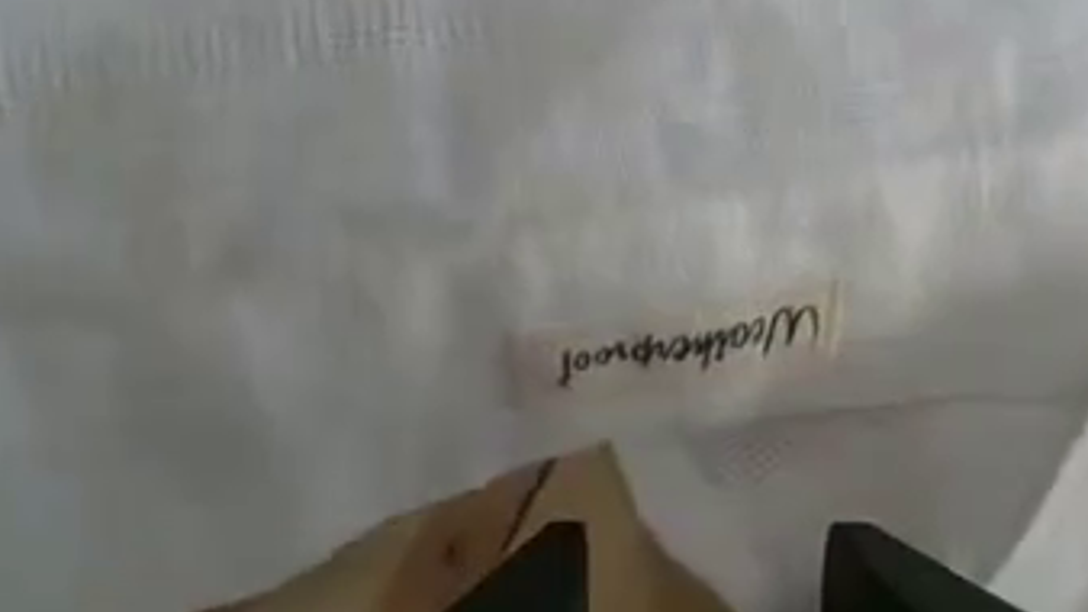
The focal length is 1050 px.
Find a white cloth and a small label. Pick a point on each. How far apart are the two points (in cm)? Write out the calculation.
White cloth: pixel (236, 127), depth ≈ 9.5 cm
Small label: pixel (774, 336), depth ≈ 10.9 cm
Difference in the image plane ≈ 5.4 cm
Depth difference = 10.9 - 9.5 = 1.4 cm
Total distance = sqrt(difference in the image plane^2 + depth difference^2) = sqrt(5.4^2 + 1.4^2) = 5.6 cm
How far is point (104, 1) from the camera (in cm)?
9.0
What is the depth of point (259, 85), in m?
0.095
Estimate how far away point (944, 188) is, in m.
0.115
